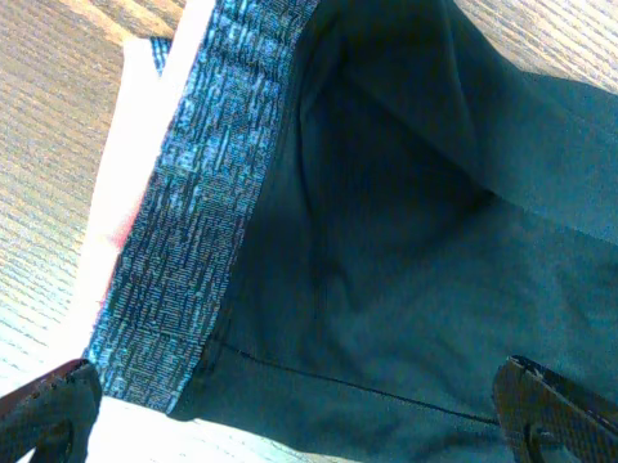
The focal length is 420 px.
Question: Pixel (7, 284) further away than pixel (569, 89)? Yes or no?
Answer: No.

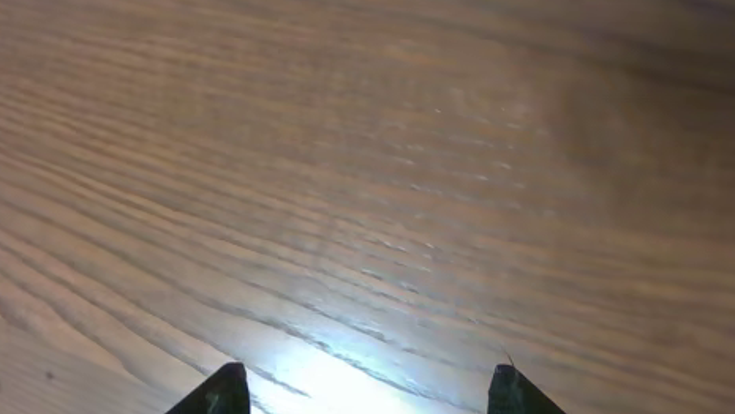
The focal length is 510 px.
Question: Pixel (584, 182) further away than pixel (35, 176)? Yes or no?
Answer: No.

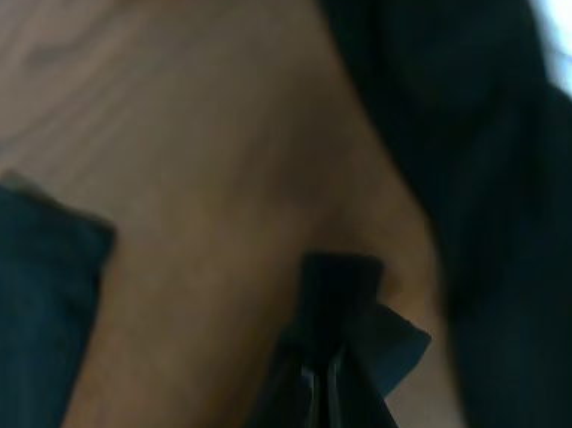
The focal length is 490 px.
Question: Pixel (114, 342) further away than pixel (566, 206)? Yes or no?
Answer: Yes.

